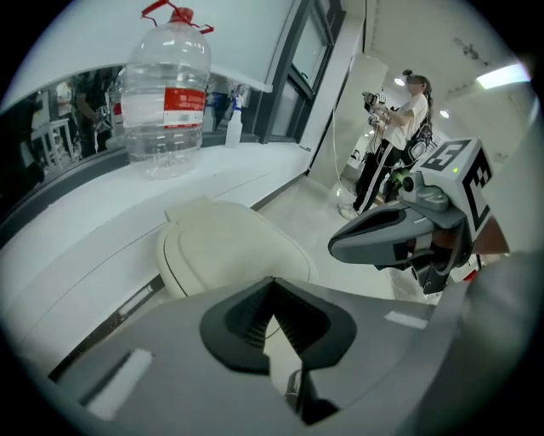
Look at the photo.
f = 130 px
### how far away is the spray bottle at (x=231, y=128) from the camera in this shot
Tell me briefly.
The distance between the lens and the spray bottle at (x=231, y=128) is 23.9 in.

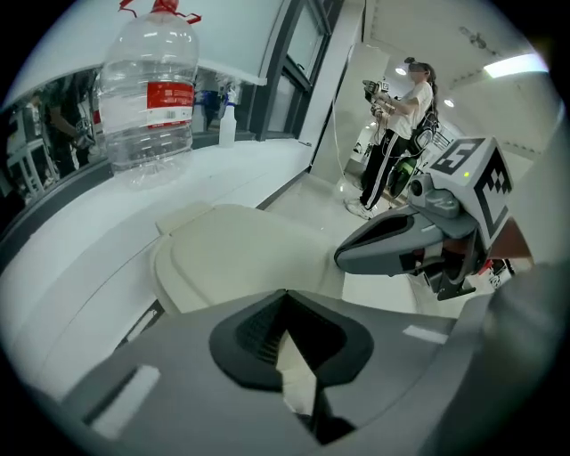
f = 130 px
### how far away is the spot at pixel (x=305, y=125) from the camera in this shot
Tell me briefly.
The distance between the lens and the spot at pixel (x=305, y=125) is 57.4 in.

